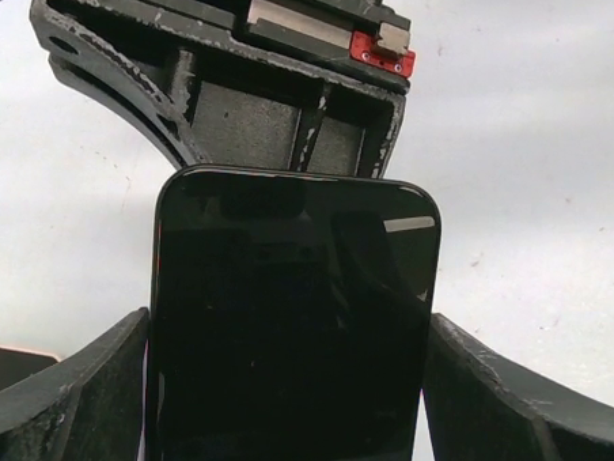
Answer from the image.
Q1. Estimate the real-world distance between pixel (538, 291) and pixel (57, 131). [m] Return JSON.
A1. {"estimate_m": 0.405}

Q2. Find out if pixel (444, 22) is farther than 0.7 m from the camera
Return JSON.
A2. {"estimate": false}

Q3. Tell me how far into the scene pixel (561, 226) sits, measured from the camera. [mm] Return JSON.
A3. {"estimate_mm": 303}

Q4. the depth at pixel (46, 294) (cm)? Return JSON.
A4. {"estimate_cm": 38.4}

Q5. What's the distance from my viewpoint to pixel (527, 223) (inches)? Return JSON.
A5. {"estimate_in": 12.2}

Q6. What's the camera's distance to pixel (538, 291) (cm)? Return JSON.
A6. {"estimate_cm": 29.0}

